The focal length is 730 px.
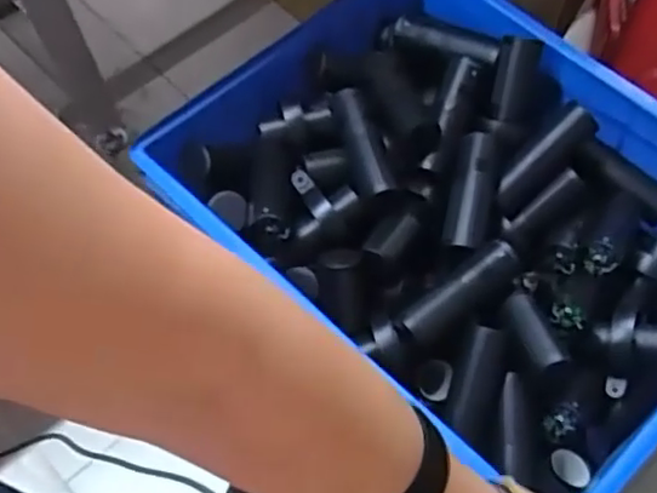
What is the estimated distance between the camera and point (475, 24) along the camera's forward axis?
1070mm

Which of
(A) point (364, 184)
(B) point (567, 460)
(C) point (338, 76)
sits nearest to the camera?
(B) point (567, 460)

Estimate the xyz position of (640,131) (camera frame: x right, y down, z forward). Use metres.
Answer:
(0.436, -0.159, 1.002)

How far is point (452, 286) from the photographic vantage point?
847mm

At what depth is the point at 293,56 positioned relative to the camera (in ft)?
3.487

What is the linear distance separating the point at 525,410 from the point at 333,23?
598 mm

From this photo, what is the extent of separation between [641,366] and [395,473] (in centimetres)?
70.2

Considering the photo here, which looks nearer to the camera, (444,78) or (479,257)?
(479,257)

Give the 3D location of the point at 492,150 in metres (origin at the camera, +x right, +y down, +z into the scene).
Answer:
(0.213, -0.121, 0.936)

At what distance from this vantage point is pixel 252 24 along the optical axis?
5.324 feet

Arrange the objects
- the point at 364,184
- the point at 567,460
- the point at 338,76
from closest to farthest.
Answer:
1. the point at 567,460
2. the point at 364,184
3. the point at 338,76

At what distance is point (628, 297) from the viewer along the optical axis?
948 mm

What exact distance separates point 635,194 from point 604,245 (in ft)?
0.591

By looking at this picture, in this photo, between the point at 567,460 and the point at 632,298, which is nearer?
the point at 567,460

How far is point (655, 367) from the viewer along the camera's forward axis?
87.8 centimetres

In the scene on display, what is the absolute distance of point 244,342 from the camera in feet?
0.800

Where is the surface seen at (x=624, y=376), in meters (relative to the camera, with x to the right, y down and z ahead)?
(0.379, 0.165, 0.889)

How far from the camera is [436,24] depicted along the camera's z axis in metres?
1.075

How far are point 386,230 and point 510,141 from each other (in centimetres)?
21.0

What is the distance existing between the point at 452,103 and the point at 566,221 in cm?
22.0

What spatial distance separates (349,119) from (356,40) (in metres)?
0.144

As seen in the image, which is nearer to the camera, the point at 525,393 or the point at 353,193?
the point at 525,393

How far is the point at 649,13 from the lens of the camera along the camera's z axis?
1288 millimetres
